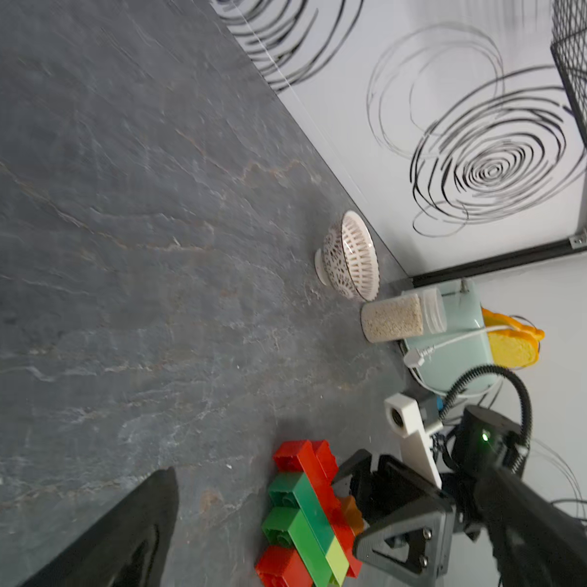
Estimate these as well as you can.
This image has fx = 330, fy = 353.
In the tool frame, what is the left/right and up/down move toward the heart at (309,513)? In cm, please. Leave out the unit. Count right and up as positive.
-1.6, -19.5
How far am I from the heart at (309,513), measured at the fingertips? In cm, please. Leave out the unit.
22.5
